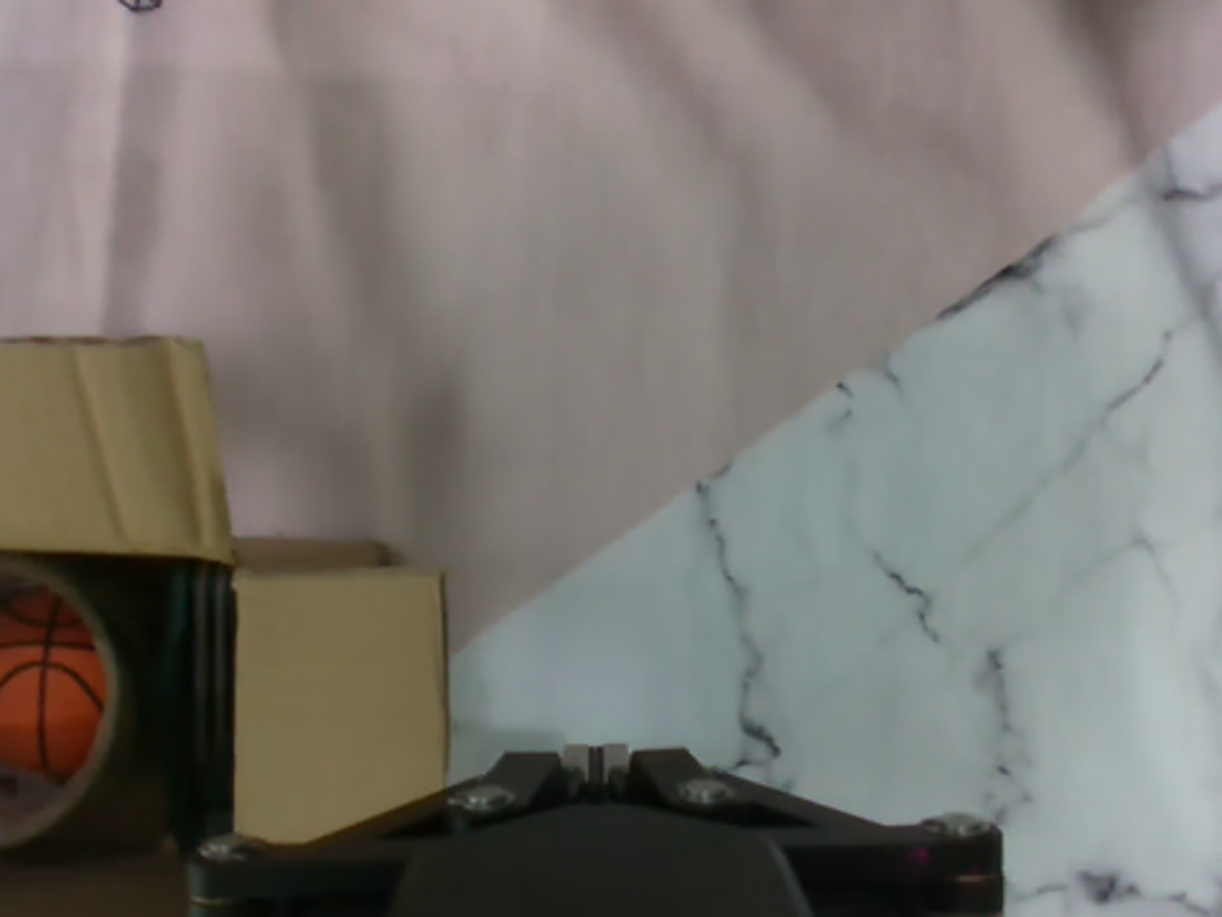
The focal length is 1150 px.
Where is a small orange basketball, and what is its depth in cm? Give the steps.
Pixel: (29, 678)
Edges: (7, 762), (57, 599)
Apparent size = √((57 − 7)² + (762 − 599)²) = 170 px
Real size ≈ 5.1 cm
Distance = focal length × real size ÷ apparent size = 1150 × 5.1 ÷ 170 = 34.5 cm
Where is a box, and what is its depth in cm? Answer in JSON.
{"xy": [16, 454], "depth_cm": 25.8}
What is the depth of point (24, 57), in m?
0.424
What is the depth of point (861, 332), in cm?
41.0
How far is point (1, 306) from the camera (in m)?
0.420
